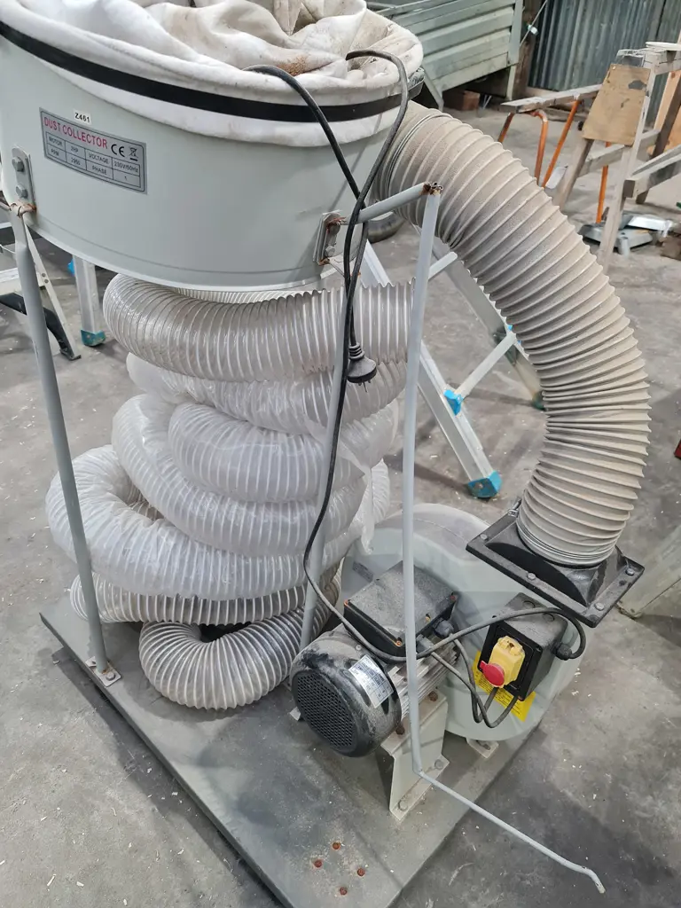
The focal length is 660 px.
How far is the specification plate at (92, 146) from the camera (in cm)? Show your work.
Endpoints: (41, 135), (146, 170)
True size ≈ 10.9 cm
Apparent size = √((146 - 41)² + (170 - 135)²) = 111 px
Distance = focal length × true size / apparent size = 660 × 10.9 / 111 = 64.8 cm
